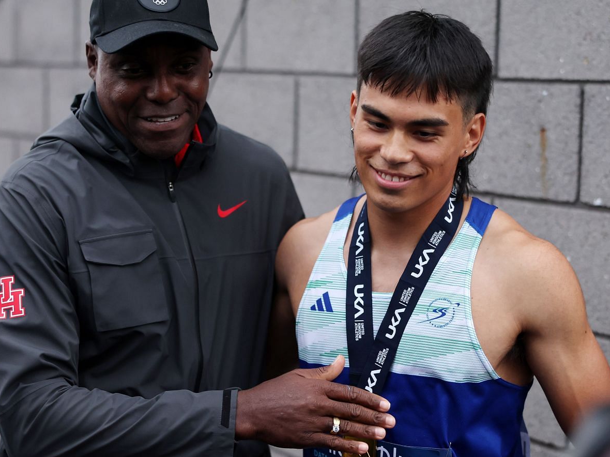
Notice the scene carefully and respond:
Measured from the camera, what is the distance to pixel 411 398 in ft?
6.69

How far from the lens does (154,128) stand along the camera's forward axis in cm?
232

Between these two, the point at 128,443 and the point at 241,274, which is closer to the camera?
the point at 128,443

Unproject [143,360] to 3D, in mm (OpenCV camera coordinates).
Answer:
(-412, 339, 2289)

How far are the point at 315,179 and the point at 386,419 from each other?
2.08 meters

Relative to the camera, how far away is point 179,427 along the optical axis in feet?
6.90

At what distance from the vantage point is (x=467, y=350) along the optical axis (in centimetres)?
200

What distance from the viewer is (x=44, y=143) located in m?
2.42

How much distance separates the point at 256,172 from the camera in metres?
2.62

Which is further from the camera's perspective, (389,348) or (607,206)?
(607,206)

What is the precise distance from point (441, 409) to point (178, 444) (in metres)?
0.62

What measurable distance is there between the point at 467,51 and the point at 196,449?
1.16 m

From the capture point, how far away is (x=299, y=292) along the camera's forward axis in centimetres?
241

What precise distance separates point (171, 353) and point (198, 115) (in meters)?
0.65

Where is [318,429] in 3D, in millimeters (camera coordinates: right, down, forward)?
(31, 449, 1982)

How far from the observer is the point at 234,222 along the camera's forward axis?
2.51 m

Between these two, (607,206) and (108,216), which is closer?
(108,216)

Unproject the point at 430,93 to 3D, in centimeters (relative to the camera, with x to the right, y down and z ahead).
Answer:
(30, -32, 208)

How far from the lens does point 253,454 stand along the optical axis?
2.51 metres

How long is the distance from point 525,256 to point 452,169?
29 cm

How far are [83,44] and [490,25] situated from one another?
2.66 m
